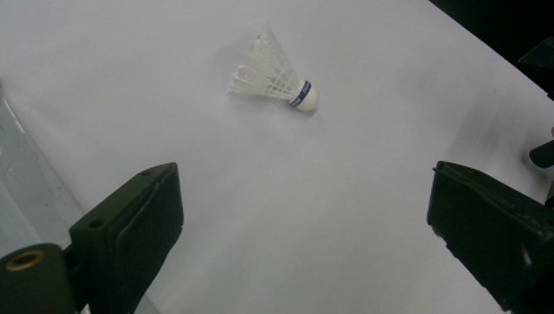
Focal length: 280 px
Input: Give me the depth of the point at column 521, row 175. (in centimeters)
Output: 31.7 cm
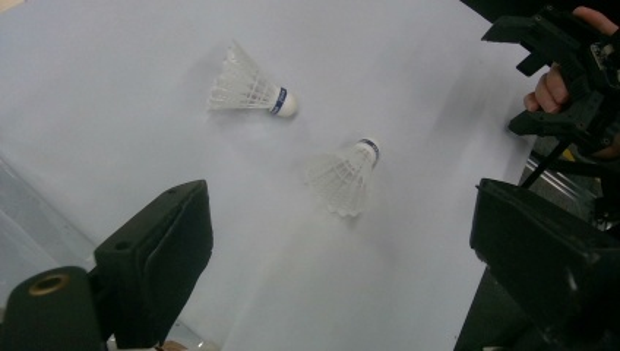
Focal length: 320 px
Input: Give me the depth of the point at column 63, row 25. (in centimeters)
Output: 29.4 cm
